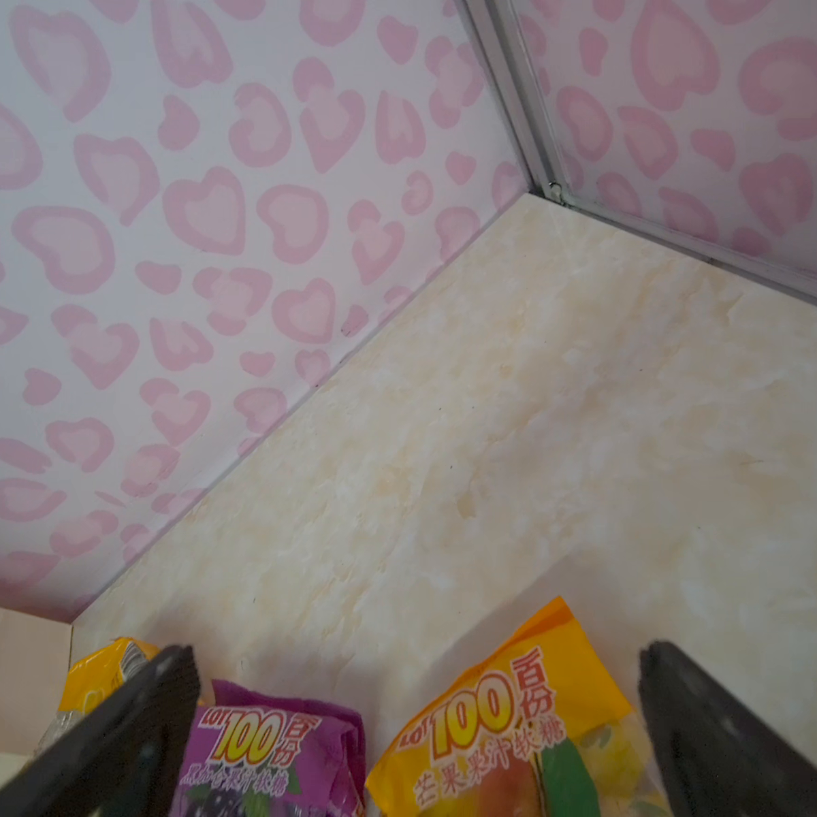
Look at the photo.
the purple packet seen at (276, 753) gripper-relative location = left 7 centimetres; down 18 centimetres; forward 8 centimetres
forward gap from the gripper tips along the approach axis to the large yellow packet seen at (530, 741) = 5 centimetres
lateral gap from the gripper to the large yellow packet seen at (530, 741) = right 5 centimetres
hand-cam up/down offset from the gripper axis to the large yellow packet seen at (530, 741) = down 12 centimetres
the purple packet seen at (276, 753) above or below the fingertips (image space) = below
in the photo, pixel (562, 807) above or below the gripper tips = below
